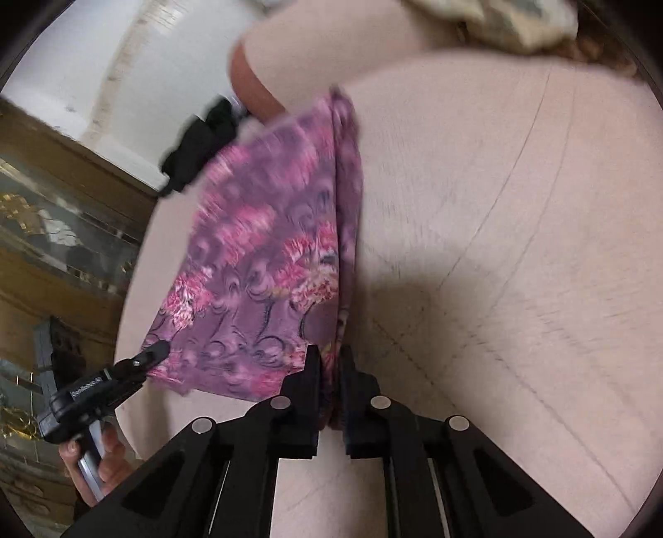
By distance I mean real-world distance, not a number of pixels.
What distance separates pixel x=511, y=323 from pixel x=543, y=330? about 18 millimeters
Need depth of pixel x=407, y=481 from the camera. about 45 millimeters
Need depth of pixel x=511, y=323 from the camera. about 99 millimeters
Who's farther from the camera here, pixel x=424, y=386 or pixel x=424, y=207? pixel x=424, y=207
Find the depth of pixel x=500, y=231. about 117 millimeters
